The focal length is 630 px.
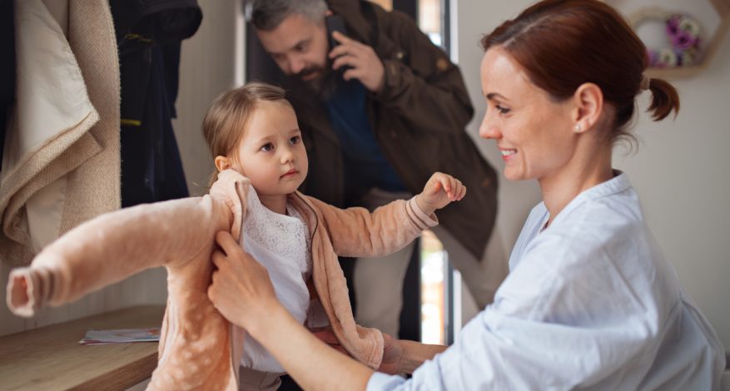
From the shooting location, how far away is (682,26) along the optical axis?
2.92 meters

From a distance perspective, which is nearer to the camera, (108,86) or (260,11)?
(108,86)

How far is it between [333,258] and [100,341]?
0.64m

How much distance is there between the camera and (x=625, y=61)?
1.00m

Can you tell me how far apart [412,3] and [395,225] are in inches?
72.7

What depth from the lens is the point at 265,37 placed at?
9.00ft

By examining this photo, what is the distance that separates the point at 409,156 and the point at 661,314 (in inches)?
76.7

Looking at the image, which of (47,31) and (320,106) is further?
(320,106)

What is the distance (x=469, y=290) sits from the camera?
2.90 metres

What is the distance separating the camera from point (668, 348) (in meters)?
1.01

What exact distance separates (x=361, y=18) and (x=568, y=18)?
1907mm

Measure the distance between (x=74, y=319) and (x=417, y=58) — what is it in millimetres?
1768

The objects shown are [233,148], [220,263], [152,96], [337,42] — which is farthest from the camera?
[337,42]

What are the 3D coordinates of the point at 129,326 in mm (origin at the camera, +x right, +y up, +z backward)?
(-651, -362, -1742)

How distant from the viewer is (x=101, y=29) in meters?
1.46

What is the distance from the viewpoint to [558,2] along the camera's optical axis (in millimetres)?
1027

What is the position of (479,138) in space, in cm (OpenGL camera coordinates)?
(53, 26, -292)

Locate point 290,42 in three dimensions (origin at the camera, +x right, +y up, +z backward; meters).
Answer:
(-0.32, 0.66, -2.71)

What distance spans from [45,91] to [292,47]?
4.78ft

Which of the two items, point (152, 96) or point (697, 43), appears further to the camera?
point (697, 43)

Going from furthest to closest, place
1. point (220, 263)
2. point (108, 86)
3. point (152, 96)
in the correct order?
point (152, 96) → point (108, 86) → point (220, 263)

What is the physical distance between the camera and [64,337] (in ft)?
4.98

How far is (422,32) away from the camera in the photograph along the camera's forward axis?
9.37 ft
